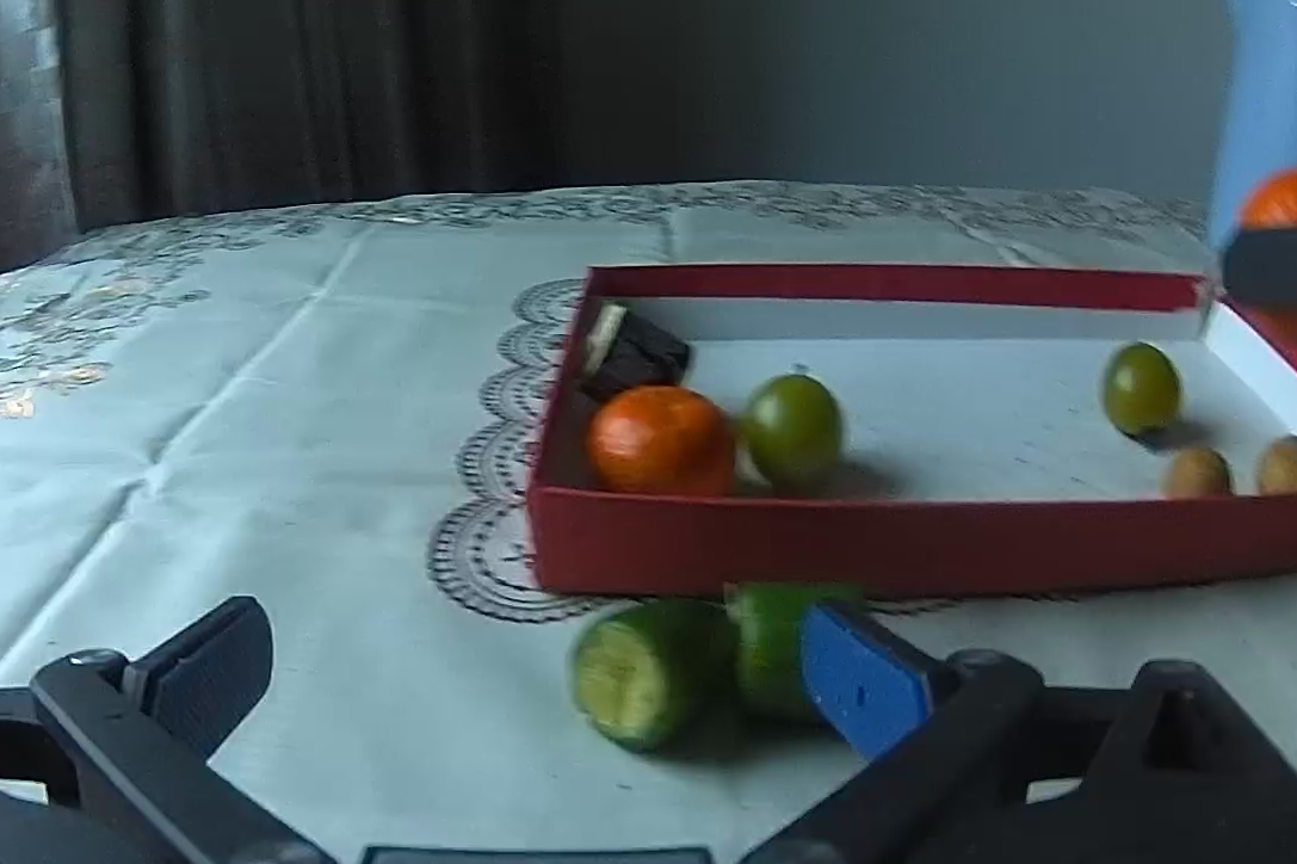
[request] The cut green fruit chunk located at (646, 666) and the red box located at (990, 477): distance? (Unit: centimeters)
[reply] Approx. 16.4 centimeters
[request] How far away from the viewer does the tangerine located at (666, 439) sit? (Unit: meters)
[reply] Approx. 0.253 meters
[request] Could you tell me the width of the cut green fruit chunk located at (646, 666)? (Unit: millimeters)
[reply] Approx. 39 millimeters
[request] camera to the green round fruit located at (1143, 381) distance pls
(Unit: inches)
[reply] Approx. 10.8 inches
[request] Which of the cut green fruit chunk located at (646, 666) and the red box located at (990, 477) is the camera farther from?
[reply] The red box
